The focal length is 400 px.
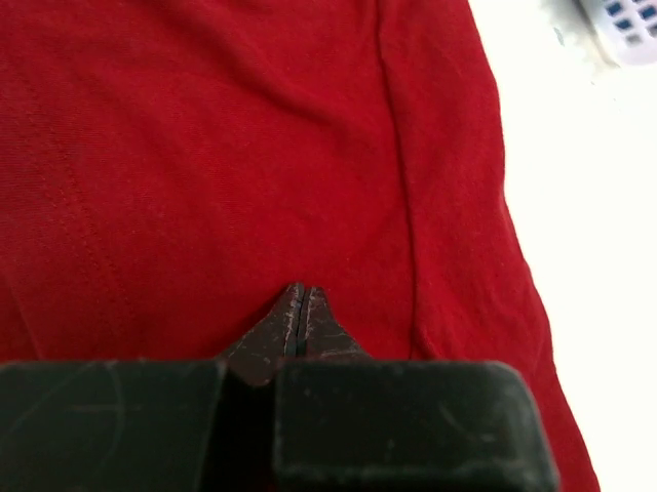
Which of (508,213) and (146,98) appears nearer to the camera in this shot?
(146,98)

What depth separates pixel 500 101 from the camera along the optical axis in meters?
0.207

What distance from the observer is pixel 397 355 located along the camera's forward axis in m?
0.160

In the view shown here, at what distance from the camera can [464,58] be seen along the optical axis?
0.627ft

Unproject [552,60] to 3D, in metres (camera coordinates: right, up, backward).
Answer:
(0.132, 0.108, -0.227)

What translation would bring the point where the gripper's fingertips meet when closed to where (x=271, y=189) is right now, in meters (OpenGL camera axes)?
(-0.013, 0.039, -0.001)

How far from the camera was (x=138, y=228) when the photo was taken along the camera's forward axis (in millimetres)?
129

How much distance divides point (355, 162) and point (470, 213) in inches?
2.29

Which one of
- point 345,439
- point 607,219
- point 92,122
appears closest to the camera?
point 345,439

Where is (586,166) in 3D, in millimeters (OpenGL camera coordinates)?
(153, 48, -230)

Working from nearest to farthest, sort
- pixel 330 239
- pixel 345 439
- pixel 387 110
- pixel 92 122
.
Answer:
pixel 345 439 < pixel 92 122 < pixel 330 239 < pixel 387 110

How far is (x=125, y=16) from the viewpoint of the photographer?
13.7 centimetres

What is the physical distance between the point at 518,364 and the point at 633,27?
0.205 m

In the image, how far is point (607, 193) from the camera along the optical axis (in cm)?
23.5

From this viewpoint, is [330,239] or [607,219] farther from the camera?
[607,219]

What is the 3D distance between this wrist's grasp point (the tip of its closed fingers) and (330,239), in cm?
2.4

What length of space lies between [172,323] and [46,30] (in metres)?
0.102

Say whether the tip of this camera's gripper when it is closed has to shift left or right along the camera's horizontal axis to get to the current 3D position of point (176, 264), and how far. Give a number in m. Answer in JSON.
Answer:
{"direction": "left", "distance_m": 0.042}

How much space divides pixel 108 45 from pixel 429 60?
0.135m

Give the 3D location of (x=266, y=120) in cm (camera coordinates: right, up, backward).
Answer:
(-2.1, 4.9, -15.3)

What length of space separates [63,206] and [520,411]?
133 mm

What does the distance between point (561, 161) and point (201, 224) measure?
197 millimetres

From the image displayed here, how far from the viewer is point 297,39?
0.540ft

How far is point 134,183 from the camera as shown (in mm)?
131

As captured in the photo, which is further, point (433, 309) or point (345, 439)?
point (433, 309)

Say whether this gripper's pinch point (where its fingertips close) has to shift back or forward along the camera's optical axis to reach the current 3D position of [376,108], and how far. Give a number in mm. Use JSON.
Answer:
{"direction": "forward", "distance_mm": 26}

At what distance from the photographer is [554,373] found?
0.195 m
